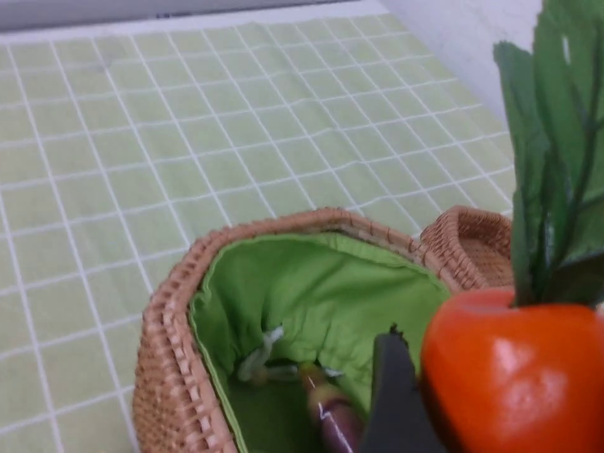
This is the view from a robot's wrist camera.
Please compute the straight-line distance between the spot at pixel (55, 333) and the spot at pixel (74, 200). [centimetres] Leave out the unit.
12.4
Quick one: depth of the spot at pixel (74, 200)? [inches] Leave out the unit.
18.1
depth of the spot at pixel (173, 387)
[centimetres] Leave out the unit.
24.5
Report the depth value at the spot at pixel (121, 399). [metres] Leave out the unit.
0.361
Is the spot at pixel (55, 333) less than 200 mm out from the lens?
No.
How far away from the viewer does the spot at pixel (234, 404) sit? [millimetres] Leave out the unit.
356
